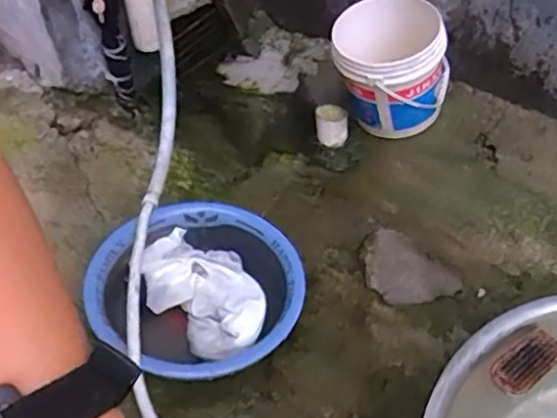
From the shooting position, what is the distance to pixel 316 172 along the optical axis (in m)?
1.508

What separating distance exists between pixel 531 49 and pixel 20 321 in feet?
4.456

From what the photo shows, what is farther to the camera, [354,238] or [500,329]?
[354,238]

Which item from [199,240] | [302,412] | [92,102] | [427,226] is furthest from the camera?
[92,102]

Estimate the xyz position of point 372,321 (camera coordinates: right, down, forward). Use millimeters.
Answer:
(177, 209, 1193)

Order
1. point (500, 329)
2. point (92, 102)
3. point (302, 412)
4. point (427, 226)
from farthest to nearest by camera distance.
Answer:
point (92, 102) > point (427, 226) > point (302, 412) > point (500, 329)

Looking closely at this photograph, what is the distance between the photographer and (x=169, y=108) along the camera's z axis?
136.8cm

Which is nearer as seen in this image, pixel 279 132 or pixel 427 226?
pixel 427 226

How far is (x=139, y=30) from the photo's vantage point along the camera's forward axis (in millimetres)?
1432

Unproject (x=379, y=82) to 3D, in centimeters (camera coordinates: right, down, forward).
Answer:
(22.2, -27.8, 136.8)

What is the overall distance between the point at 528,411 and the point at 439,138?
73.7cm

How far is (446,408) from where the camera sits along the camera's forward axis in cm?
90.0

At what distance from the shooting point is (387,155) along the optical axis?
1.515 meters

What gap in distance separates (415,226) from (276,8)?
0.853 m

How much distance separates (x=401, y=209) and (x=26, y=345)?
119.2cm

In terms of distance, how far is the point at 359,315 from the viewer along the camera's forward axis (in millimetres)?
1207

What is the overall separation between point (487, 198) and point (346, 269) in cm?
35.9

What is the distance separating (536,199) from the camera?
4.360ft

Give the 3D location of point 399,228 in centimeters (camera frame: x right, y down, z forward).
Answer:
(26.4, 4.2, 136.7)

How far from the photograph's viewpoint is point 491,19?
139.6 cm

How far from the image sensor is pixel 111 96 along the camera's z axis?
150.7 cm

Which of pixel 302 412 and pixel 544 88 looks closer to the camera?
pixel 302 412

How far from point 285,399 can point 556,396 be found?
1.434 ft
